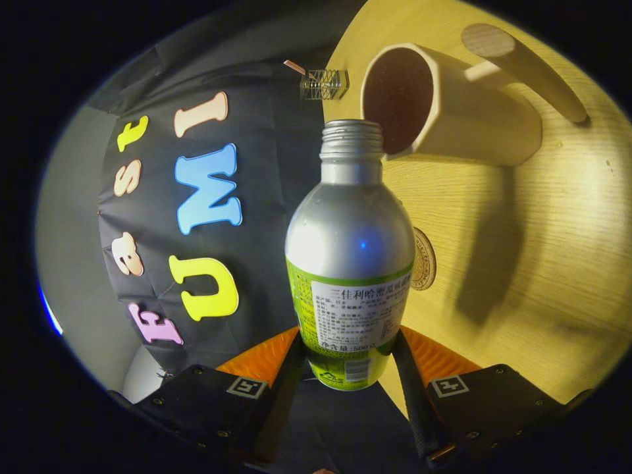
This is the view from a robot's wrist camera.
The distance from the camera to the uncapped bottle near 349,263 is 8 cm.
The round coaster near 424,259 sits 25 cm from the camera.
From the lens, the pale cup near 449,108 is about 6 cm away.
